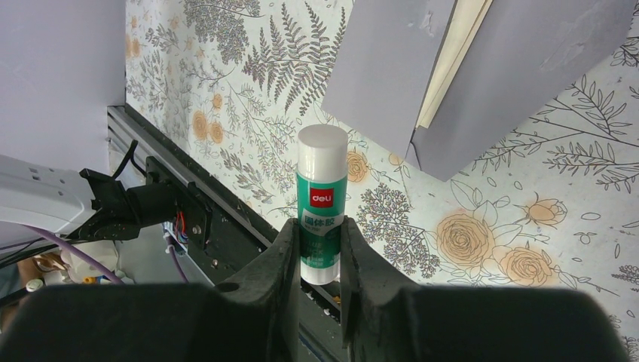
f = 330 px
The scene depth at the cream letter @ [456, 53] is twenty-one centimetres.
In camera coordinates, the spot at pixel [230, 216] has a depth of forty-three centimetres.
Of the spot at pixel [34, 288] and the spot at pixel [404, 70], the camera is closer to the spot at pixel [404, 70].
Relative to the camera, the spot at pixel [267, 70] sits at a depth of thirty-three centimetres.
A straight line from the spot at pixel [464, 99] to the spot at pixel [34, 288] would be one hundred fifty-seven centimetres long.
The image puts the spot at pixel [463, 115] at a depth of twenty-one centimetres.
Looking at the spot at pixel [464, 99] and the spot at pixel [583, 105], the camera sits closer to the spot at pixel [583, 105].
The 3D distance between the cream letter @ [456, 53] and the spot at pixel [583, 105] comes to eight centimetres.
